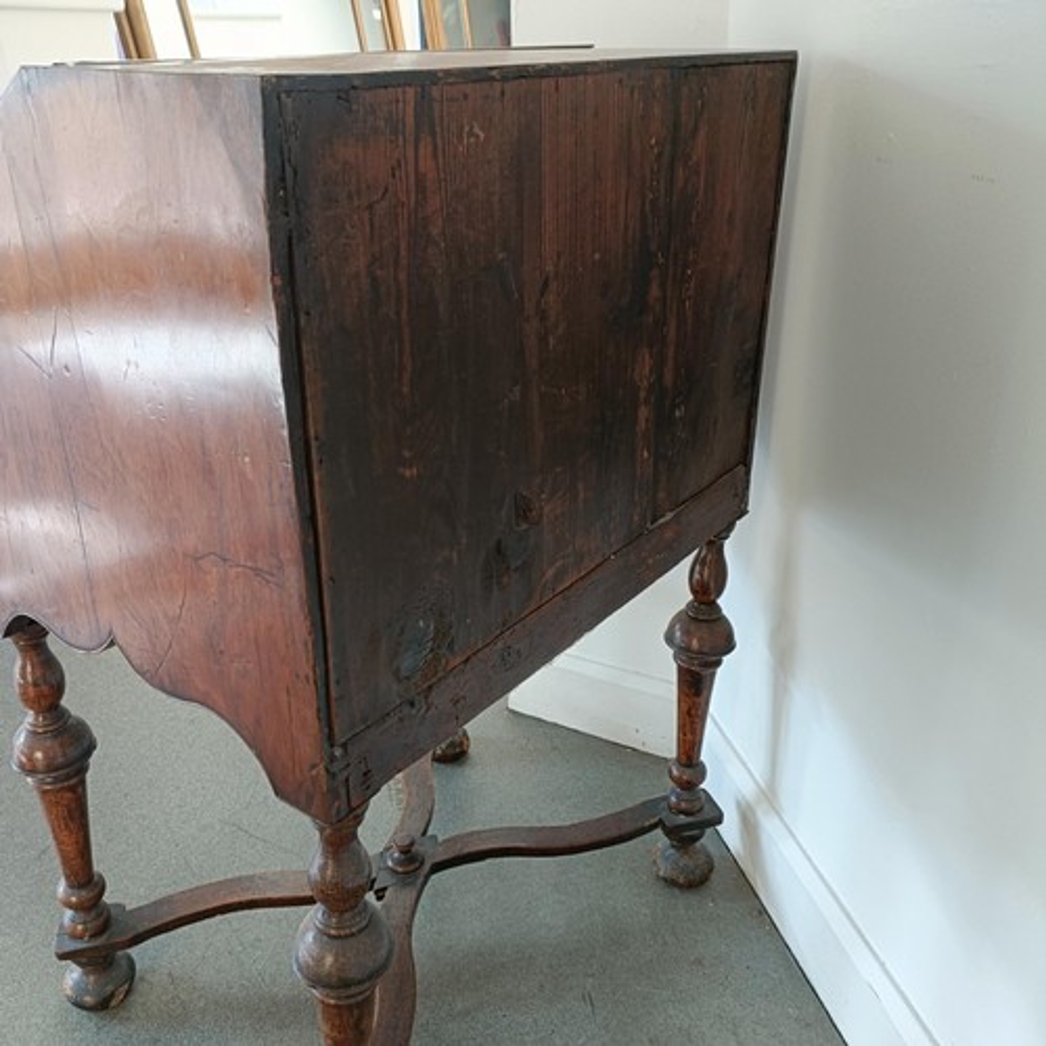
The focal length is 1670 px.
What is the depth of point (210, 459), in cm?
120.6
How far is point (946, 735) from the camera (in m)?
1.565
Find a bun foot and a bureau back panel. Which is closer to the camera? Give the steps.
Bun foot: at (99, 982), depth ≈ 183.2 cm
Bureau back panel: at (519, 337), depth ≈ 129.2 cm
Comparison: 129.2 < 183.2
Closer: bureau back panel
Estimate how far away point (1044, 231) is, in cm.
138.1
